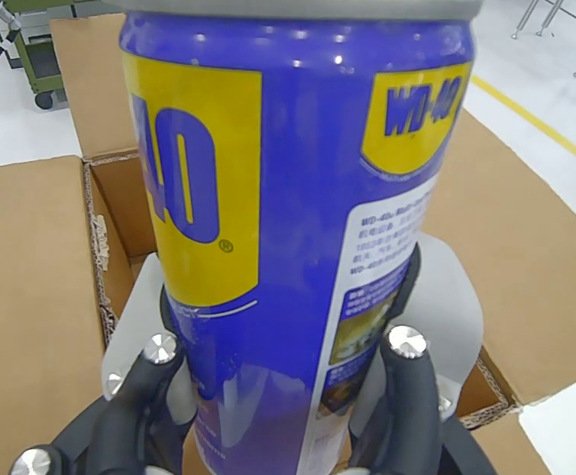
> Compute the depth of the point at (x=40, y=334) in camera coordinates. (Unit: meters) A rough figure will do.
0.21
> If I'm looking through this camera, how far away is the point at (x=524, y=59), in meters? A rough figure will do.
2.60
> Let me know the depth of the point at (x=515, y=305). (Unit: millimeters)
257
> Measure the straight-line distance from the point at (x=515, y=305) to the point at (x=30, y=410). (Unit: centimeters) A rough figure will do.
31
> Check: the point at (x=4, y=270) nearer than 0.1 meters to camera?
nope
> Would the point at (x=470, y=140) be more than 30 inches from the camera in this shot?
nope
